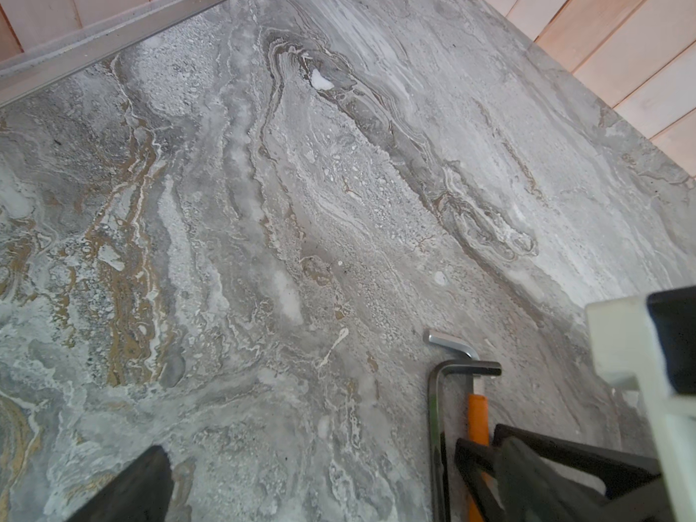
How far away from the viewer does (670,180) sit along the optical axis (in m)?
0.431

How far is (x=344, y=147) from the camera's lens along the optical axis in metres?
0.265

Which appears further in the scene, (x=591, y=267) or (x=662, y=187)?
(x=662, y=187)

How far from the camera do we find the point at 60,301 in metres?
0.160

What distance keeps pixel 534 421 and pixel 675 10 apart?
46.8 cm

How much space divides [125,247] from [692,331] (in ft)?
0.788

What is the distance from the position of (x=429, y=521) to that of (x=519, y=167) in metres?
0.292

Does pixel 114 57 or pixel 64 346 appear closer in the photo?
pixel 64 346

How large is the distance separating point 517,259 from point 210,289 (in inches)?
9.46

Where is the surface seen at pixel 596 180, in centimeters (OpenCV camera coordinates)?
(26.5, -8.1, 37.3)

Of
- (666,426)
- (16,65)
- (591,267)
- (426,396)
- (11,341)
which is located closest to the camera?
(666,426)

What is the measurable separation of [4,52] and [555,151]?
19.32 inches

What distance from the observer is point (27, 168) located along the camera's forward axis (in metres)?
0.178

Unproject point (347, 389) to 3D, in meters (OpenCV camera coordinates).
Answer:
(-0.001, 0.070, 0.193)

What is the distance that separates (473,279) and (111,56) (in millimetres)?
297

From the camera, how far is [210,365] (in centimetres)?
17.3

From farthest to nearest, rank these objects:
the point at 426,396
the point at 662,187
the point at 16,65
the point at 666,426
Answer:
the point at 662,187 > the point at 16,65 > the point at 426,396 > the point at 666,426

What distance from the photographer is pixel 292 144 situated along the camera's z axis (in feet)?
0.815

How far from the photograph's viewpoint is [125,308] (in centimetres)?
16.9

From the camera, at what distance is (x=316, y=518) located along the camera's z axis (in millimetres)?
163

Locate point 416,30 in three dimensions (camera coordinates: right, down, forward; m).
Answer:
(0.071, -0.229, 0.365)

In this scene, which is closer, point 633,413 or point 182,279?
point 182,279

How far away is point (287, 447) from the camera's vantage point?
0.171 m
